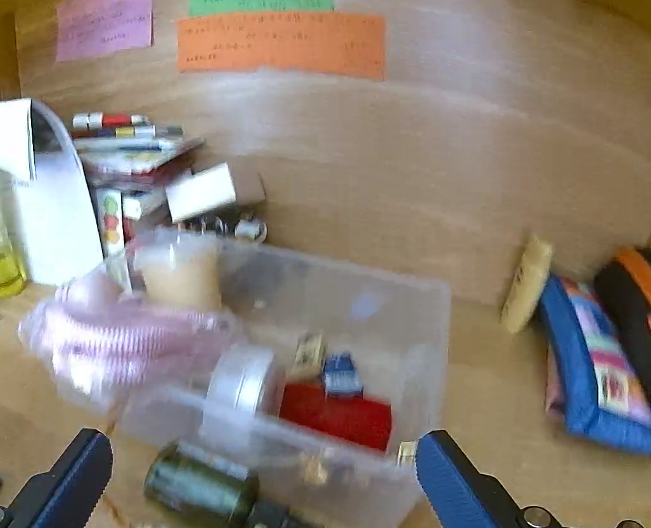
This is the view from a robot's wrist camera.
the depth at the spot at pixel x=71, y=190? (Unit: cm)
~30.4 cm

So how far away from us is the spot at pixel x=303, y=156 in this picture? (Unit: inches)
~15.3 in

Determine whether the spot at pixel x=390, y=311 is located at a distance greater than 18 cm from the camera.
yes

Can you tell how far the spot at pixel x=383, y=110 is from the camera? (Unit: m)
~0.352 m

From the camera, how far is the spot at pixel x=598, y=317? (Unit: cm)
~28.8 cm

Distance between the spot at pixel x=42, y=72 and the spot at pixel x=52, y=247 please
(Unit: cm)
~26.2 cm

